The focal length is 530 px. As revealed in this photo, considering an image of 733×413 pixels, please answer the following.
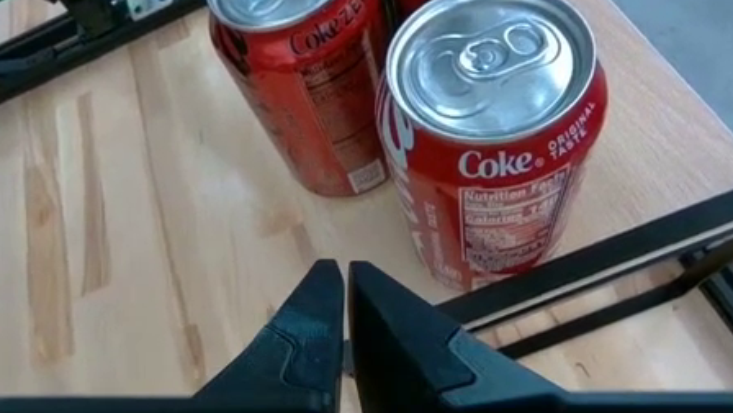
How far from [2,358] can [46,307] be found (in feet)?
0.183

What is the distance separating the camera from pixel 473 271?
0.691 feet

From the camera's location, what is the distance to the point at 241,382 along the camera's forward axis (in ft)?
0.196

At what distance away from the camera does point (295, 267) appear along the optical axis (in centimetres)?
42.4

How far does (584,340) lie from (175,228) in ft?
1.084

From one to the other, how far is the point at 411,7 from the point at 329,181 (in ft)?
0.287

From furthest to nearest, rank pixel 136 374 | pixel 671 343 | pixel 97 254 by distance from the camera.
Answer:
pixel 97 254, pixel 136 374, pixel 671 343

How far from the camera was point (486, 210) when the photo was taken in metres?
0.160

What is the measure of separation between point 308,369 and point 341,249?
359mm

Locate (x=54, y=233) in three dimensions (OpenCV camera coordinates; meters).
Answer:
(-0.299, 0.026, 0.479)

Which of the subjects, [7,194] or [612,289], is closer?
[612,289]

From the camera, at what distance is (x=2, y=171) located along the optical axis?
524 mm

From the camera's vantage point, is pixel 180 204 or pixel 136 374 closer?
pixel 136 374

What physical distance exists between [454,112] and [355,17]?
0.058 meters

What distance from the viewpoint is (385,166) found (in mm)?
261

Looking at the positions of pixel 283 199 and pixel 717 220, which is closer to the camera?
pixel 717 220

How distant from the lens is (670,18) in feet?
4.745

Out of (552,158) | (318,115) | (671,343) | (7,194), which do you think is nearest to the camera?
(552,158)

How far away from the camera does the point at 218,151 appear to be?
0.486 meters

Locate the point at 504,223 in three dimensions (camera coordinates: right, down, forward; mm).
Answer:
(42, 5, 168)

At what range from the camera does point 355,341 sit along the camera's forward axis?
93mm

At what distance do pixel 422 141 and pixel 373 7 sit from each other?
0.065 m

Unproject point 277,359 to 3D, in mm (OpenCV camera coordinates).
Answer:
(-11, 19, 65)
